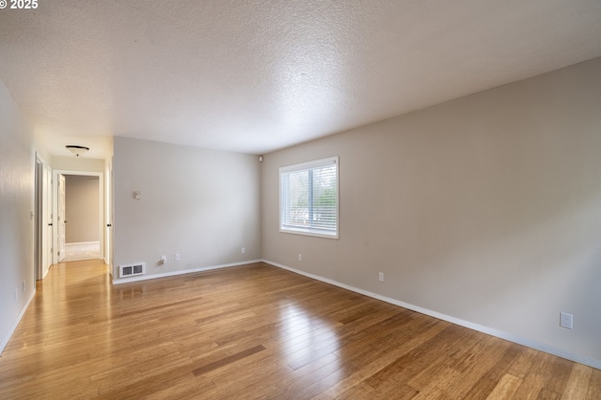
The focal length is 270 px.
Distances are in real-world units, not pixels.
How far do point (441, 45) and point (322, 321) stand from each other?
2905mm

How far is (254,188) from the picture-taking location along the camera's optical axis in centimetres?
627

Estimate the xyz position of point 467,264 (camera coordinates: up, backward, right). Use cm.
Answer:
(-71, -295, 185)

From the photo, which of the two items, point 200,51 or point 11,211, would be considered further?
point 11,211

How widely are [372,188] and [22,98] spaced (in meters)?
4.36

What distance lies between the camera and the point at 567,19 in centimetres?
177

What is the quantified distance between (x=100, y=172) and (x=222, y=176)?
3.37 metres

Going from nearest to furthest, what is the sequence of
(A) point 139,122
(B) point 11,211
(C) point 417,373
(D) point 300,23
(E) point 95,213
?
(D) point 300,23 → (C) point 417,373 → (B) point 11,211 → (A) point 139,122 → (E) point 95,213

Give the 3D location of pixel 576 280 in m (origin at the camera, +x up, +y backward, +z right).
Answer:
(-0.69, -2.31, 2.38)

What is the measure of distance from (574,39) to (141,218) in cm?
586

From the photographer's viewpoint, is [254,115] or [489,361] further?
[254,115]

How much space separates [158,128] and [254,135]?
148 cm

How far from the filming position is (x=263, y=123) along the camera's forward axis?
3.92m

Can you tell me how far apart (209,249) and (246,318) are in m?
2.73

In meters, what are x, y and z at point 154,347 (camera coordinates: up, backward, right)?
(-1.39, -2.52, -1.39)

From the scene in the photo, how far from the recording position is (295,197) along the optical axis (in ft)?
18.0

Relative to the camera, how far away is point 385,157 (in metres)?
3.78

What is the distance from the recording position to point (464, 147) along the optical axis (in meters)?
3.00

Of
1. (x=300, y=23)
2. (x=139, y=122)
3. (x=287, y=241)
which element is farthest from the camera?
(x=287, y=241)

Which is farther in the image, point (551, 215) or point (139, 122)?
point (139, 122)

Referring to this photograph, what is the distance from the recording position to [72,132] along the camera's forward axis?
4.25 m

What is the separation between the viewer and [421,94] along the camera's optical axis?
2.95 meters

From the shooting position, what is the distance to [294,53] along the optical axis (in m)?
2.14
